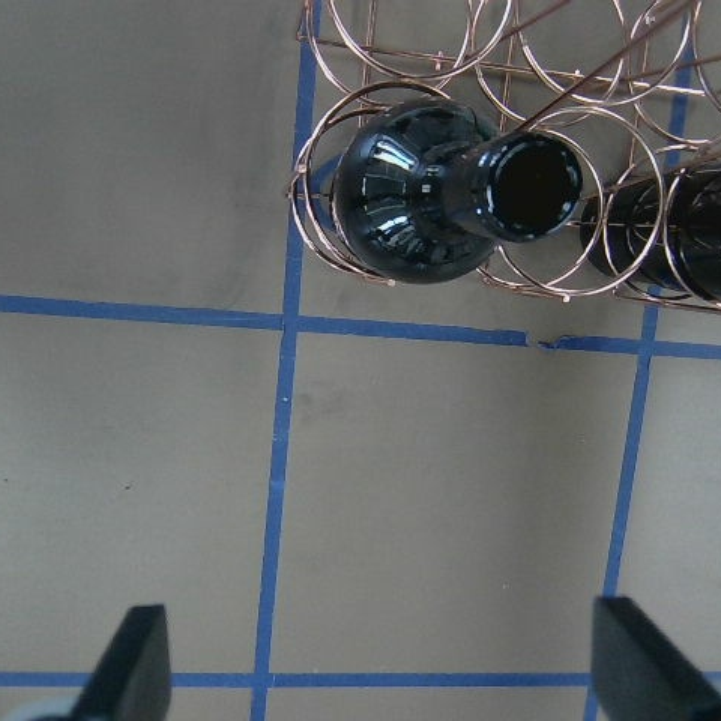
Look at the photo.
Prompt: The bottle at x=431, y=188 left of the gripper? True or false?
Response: False

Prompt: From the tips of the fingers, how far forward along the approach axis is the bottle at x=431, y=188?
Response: Still 84 millimetres.

